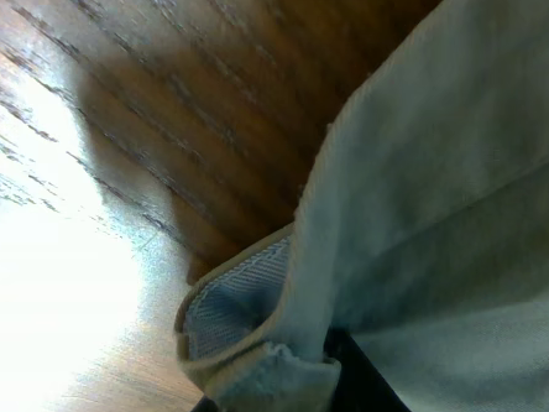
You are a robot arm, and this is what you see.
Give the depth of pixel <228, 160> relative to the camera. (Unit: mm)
Estimated at 70 mm.
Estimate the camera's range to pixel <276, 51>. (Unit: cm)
Somewhere near 6 cm.
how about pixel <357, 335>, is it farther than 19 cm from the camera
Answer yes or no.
no
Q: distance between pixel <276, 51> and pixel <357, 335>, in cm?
Roughly 6 cm in a straight line.
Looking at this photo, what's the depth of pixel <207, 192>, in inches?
It's 3 in away.
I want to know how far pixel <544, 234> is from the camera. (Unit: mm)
That's 80 mm.
